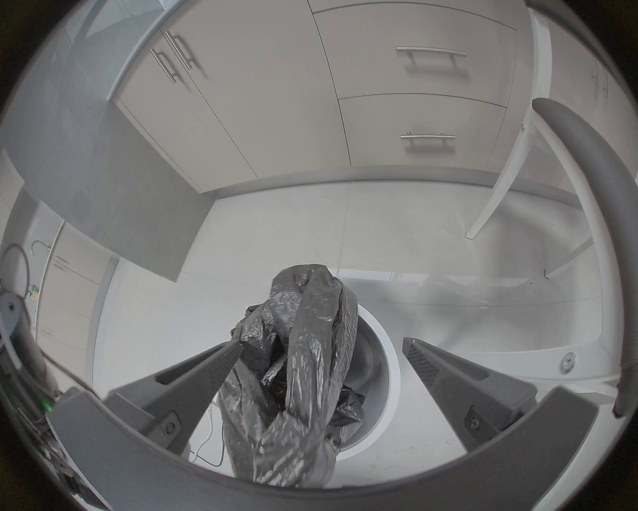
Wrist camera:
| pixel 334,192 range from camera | 0.65 m. |
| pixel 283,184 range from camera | 0.74 m. |
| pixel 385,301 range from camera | 0.43 m. |
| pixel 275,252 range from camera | 0.60 m. |
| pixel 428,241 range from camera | 0.46 m. |
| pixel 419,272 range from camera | 0.43 m. |
